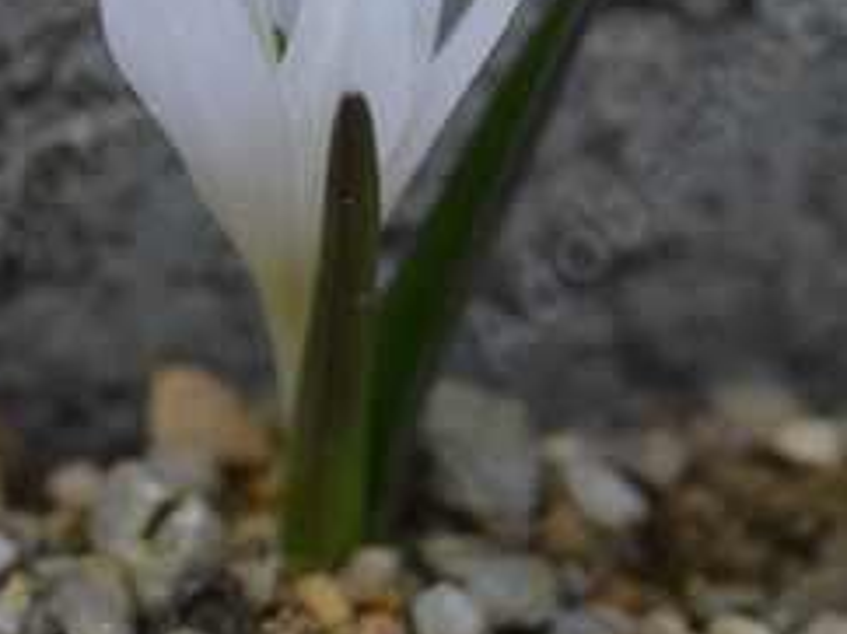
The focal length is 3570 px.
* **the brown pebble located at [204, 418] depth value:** 27.0 centimetres
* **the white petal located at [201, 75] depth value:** 21.6 centimetres
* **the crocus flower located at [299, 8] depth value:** 22.4 centimetres
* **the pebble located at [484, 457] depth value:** 26.4 centimetres
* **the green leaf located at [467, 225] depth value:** 24.0 centimetres
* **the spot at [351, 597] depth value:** 24.4 centimetres
